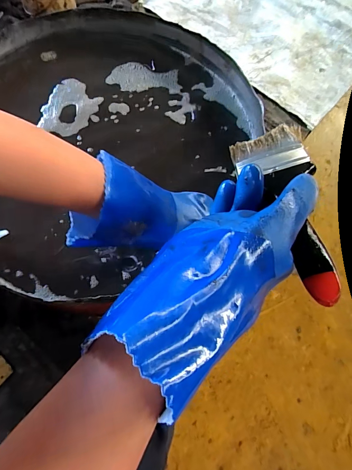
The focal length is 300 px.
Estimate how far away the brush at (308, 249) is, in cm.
27.1
